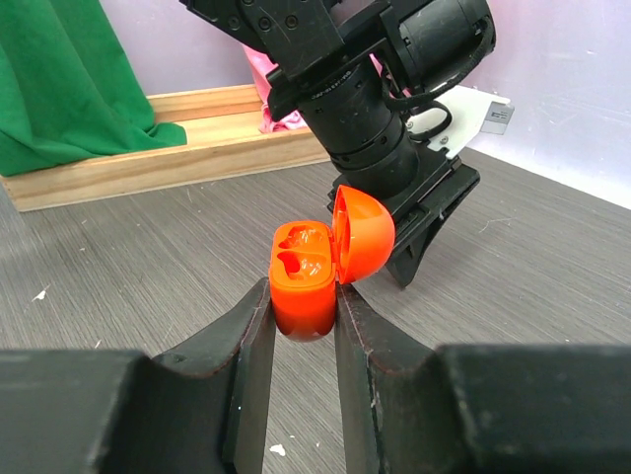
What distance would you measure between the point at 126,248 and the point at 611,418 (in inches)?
18.07

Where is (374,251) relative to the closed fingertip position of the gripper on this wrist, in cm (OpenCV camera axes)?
(2.1, -1.5, -3.6)

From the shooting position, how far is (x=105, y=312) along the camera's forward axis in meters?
0.36

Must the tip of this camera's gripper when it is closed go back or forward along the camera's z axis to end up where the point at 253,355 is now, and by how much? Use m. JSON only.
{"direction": "back", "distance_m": 0.060}

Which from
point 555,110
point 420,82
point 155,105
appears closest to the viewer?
point 420,82

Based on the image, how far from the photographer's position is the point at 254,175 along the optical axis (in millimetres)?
552

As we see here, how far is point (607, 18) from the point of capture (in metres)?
0.45

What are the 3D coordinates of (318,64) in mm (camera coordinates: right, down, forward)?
(5, -95, 208)

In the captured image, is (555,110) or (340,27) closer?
(340,27)

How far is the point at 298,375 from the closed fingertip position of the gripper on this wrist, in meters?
0.18

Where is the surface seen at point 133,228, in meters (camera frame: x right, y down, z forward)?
(-0.209, -0.015, 0.457)

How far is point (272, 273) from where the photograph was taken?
118 millimetres

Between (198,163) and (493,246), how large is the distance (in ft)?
1.25

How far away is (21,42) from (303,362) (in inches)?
18.77

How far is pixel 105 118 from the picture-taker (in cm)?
53.8

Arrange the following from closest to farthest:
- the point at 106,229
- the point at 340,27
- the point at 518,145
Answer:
1. the point at 340,27
2. the point at 106,229
3. the point at 518,145

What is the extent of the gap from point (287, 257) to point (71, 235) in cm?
42.0

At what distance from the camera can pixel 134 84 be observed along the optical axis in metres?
0.61

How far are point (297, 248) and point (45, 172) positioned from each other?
18.33 inches

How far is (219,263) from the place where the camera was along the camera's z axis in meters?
0.41

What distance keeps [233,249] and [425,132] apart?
23.2 cm

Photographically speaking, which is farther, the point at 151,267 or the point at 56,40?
the point at 56,40

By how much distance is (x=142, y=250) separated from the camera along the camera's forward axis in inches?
16.75

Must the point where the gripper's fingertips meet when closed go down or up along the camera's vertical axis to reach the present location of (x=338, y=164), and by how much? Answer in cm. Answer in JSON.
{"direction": "up", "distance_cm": 7.3}

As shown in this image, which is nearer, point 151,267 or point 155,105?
point 151,267

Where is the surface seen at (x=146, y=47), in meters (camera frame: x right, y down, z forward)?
(-0.291, -0.343, 0.681)

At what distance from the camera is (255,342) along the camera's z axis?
9.3 cm
